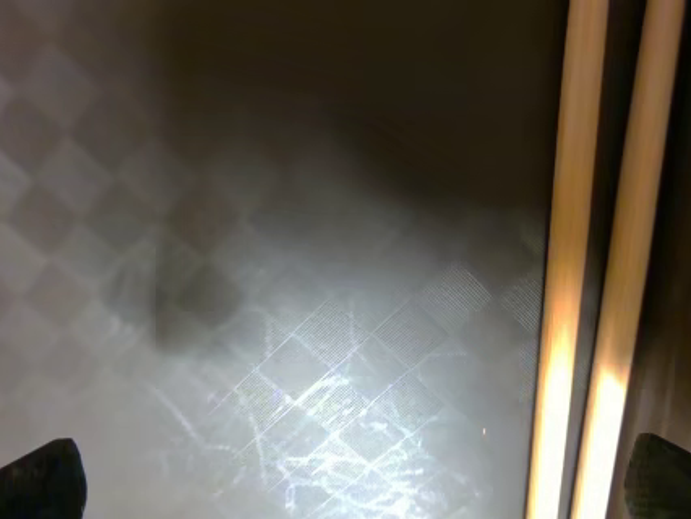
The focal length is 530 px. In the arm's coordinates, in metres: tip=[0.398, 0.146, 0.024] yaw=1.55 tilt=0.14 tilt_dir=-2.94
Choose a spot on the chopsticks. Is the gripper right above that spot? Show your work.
Chopsticks: pixel (607, 292)
Going straight down, the gripper lands at: (362, 400)
Gap right in the image ≈ 0.051 m
Gap up in the image ≈ 0.028 m
Image right, in the arm's axes = (cos(yaw), sin(yaw)) = (cos(1.55), sin(1.55)) = (0.021, 1.000)
Image up, in the arm's axes = (-sin(yaw), cos(yaw)) = (-1.000, 0.021)
Move = gap right × image right + gap up × image up = 0.051 × (0.021, 1.000) + 0.028 × (-1.000, 0.021) = (-0.027, 0.052) m
New position = tip + move = (0.398, 0.146) + (-0.027, 0.052) = (0.371, 0.198) m
Length of the move = √((-0.027)² + 0.052²) = 0.059 m
Lined up (within 0.02 m)? 0.059 ≥ 0.02, so no
